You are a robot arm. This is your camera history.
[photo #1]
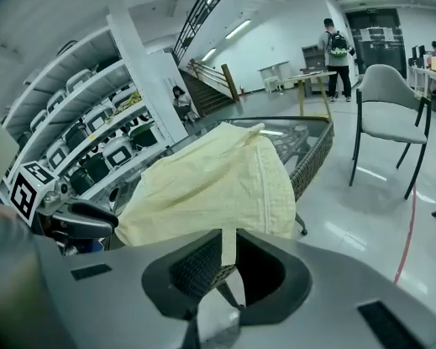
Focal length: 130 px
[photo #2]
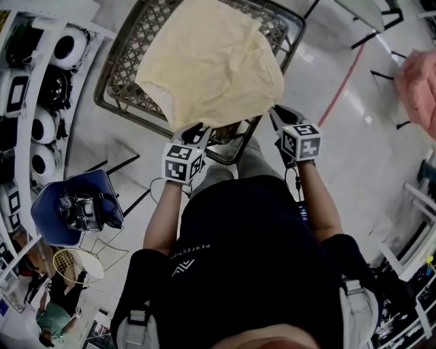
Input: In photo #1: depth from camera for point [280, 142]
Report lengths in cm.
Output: 27.8
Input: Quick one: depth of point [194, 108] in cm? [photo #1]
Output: 328.8
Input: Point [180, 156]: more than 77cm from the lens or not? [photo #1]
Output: No.
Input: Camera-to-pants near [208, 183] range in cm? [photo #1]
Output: 24.3
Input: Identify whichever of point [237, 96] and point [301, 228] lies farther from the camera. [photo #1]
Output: point [237, 96]
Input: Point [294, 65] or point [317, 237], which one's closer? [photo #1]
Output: point [317, 237]
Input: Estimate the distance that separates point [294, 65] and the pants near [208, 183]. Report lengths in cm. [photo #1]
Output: 417.5
